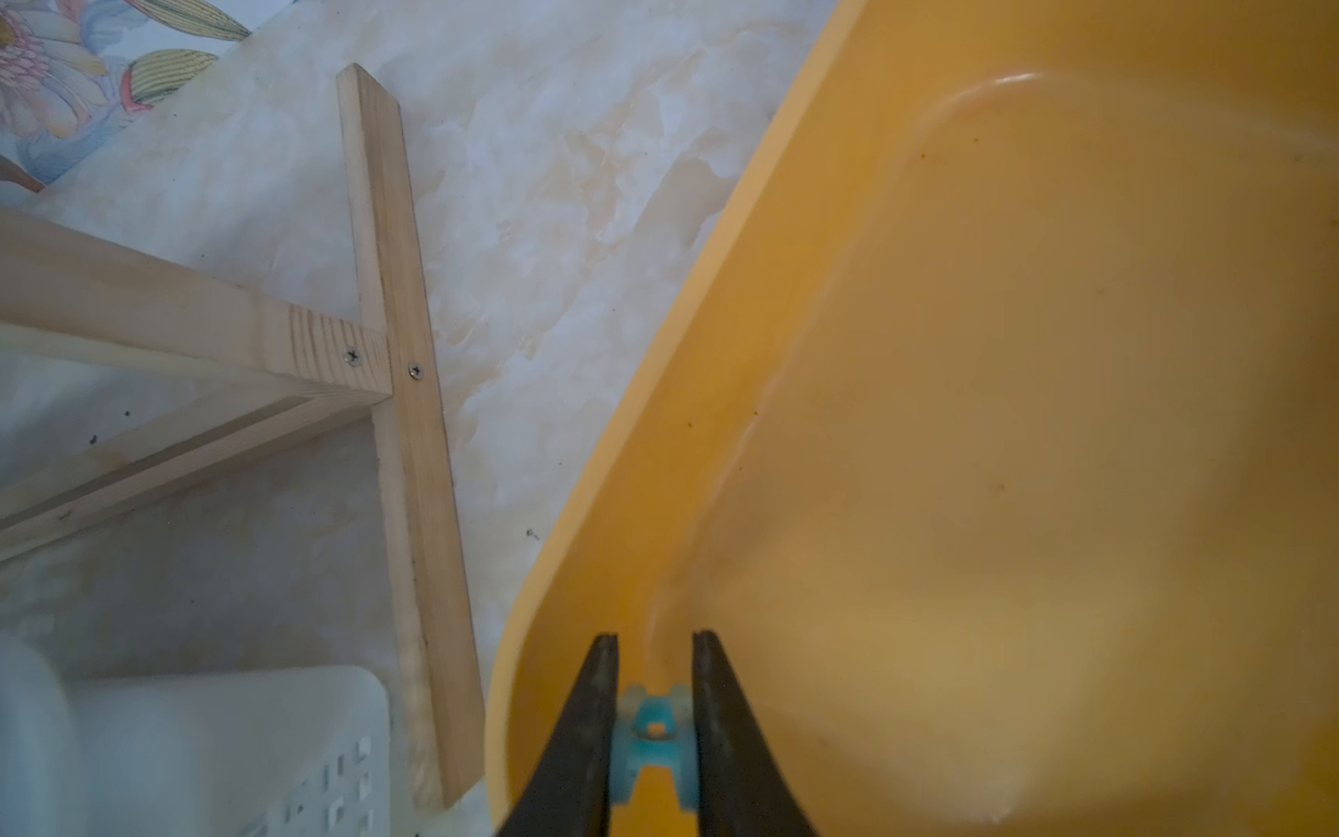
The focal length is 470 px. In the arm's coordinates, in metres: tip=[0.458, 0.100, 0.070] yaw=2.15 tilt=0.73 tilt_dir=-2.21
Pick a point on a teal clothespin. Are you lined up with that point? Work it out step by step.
Teal clothespin: at (656, 746)
Going straight down, the gripper lands at: (657, 668)
Gap right in the picture ≈ 0.006 m
Gap up in the picture ≈ -0.006 m
Picture right, in the arm's axes = (cos(yaw), sin(yaw)) = (cos(2.15), sin(2.15)) = (-0.547, 0.837)
Picture up, in the arm's axes = (-sin(yaw), cos(yaw)) = (-0.837, -0.547)
Move = gap right × picture right + gap up × picture up = 0.006 × (-0.547, 0.837) + (-0.006) × (-0.837, -0.547) = (0.002, 0.008) m
New position = tip + move = (0.458, 0.100) + (0.002, 0.008) = (0.460, 0.108) m
Length of the move = √(0.002² + 0.008²) = 0.008 m
Lined up (within 0.02 m)? 0.008 < 0.02, so yes
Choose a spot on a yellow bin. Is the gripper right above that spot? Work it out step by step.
Yellow bin: at (1014, 434)
Going straight down, the gripper lands at: (657, 668)
Gap right in the picture ≈ 0.086 m
Gap up in the picture ≈ 0.048 m
Picture right, in the arm's axes = (cos(yaw), sin(yaw)) = (cos(2.15), sin(2.15)) = (-0.547, 0.837)
Picture up, in the arm's axes = (-sin(yaw), cos(yaw)) = (-0.837, -0.547)
Move = gap right × picture right + gap up × picture up = 0.086 × (-0.547, 0.837) + 0.048 × (-0.837, -0.547) = (-0.087, 0.046) m
New position = tip + move = (0.458, 0.100) + (-0.087, 0.046) = (0.371, 0.146) m
Length of the move = √((-0.087)² + 0.046²) = 0.098 m
Lined up (within 0.02 m)? 0.098 ≥ 0.02, so no
